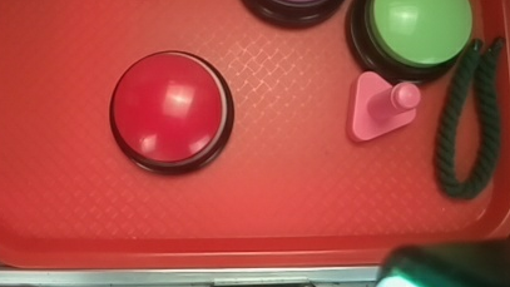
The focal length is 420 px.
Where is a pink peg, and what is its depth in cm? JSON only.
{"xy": [387, 105], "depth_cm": 27.5}
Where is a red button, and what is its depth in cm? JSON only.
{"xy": [171, 108], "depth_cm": 26.3}
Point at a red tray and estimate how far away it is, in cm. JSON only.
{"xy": [44, 207], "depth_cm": 29.3}
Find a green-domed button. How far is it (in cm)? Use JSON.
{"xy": [420, 16], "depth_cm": 27.0}
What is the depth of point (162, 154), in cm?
26.8
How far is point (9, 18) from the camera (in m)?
0.302
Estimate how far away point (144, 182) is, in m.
0.295
